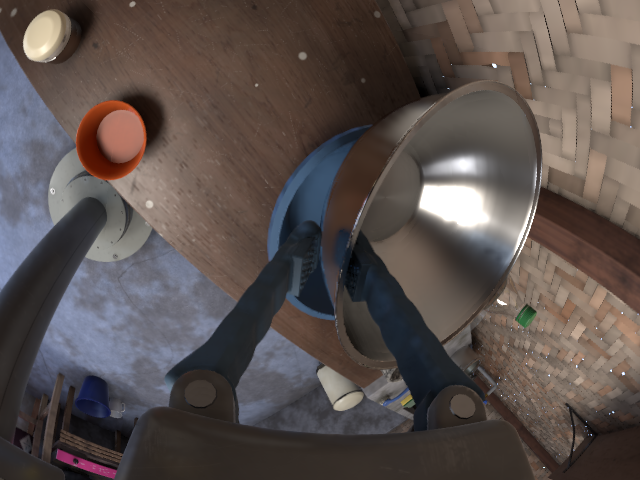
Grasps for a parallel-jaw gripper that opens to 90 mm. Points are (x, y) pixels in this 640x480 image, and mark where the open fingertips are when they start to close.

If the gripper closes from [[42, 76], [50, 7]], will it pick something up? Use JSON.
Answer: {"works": true}

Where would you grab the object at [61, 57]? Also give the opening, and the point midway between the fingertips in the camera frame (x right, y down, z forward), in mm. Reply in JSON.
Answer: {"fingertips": [[38, 71], [71, 6]], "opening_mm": 83, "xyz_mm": [-305, -230, 139]}

